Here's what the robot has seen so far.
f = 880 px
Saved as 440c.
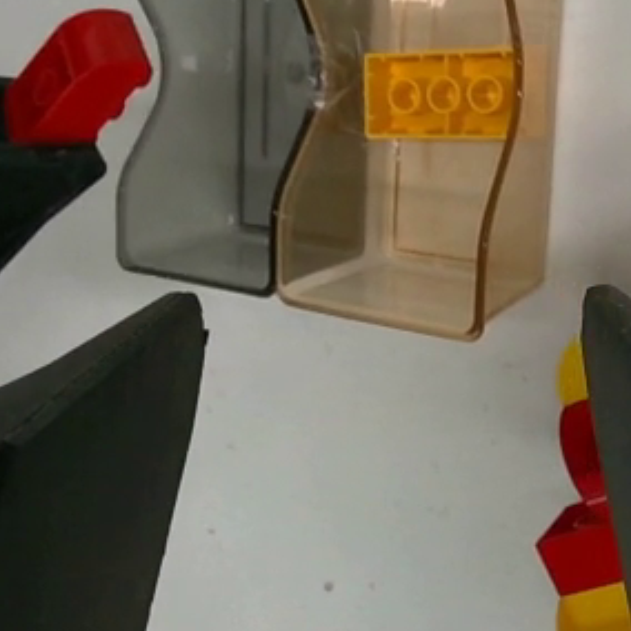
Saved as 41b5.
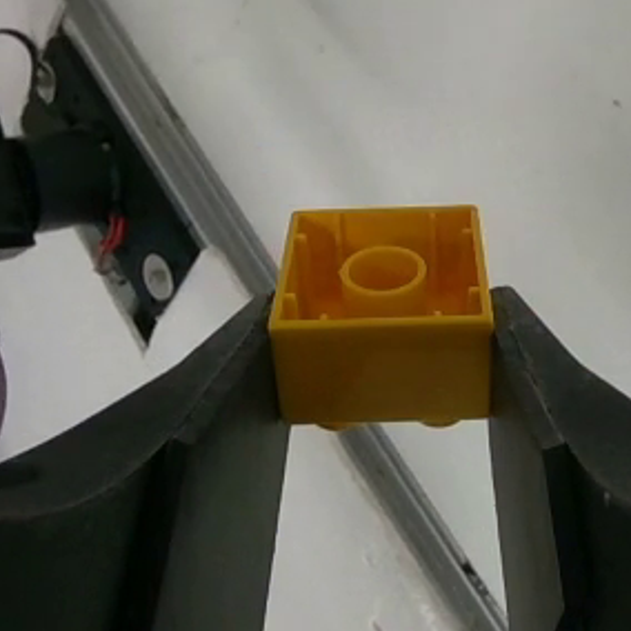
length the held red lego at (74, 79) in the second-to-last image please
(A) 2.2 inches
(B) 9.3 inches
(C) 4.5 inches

(A)

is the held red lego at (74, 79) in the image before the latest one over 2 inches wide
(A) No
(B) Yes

(A)

